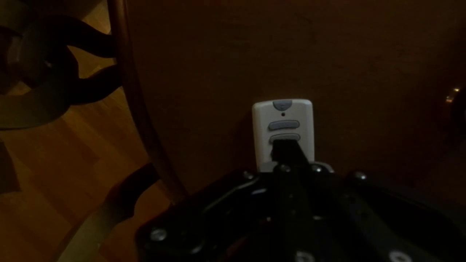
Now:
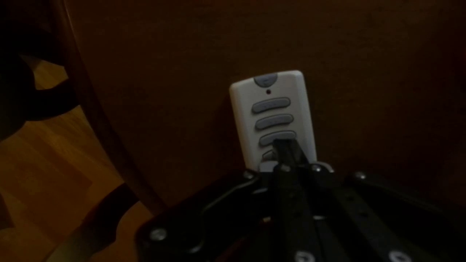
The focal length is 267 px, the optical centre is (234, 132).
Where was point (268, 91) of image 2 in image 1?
[282, 114]
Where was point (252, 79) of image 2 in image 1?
[272, 102]
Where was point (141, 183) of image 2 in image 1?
[170, 172]
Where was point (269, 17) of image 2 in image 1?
[291, 53]
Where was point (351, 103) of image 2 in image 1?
[348, 129]
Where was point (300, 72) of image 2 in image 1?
[310, 102]
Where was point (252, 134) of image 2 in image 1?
[266, 146]
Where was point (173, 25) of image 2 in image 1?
[213, 50]
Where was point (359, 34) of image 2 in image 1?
[361, 75]
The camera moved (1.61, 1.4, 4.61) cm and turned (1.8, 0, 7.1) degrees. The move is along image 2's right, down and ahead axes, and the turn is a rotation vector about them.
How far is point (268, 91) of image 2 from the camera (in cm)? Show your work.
Match in image 1: (282, 114)
Lens distortion: small
With the camera's turn undone = (282, 114) rotated by (-1.8, 0, -7.1) degrees = (280, 117)
Disparity in y = 117 − 91 = 26 px
Pixels from centre = 117 − 132 = -15 px
Depth = (focal length × move down − pixels from centre × move ahead) / disparity = (267 × 1.4 − (-15) × 4.61) / 26 = (373.8 − (-69.15)) / 26 = 442.95 / 26 = 17.0 cm
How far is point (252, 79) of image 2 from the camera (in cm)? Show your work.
Match in image 1: (272, 102)
Lens distortion: small
With the camera's turn undone = (272, 102) rotated by (-1.8, 0, -7.1) degrees = (268, 106)
Disparity in y = 106 − 79 = 27 px
Pixels from centre = 106 − 132 = -26 px
Depth = (focal length × move down − pixels from centre × move ahead) / disparity = (267 × 1.4 − (-26) × 4.61) / 27 = (373.8 − (-119.86)) / 27 = 493.66 / 27 = 18.3 cm
